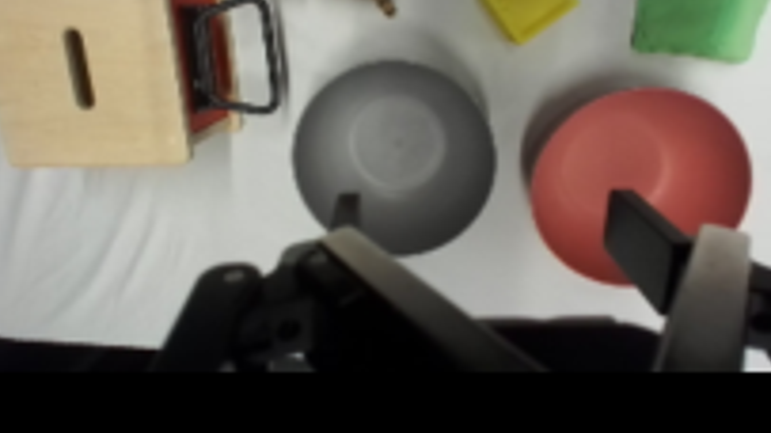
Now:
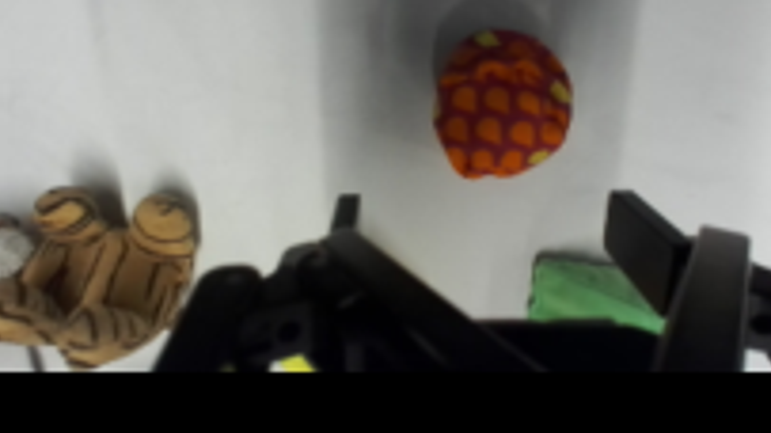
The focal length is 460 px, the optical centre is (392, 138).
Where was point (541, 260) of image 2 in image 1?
out of view
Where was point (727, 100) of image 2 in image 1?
out of view
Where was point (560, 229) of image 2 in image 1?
out of view
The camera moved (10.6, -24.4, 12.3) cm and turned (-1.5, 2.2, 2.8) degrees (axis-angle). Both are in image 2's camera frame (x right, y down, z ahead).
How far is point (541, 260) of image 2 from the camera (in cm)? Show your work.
In image 1: out of view, so can't triangulate
Depth ≈ 26.6 cm
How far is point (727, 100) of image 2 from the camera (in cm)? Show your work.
In image 1: out of view, so can't triangulate
Depth ≈ 24.1 cm
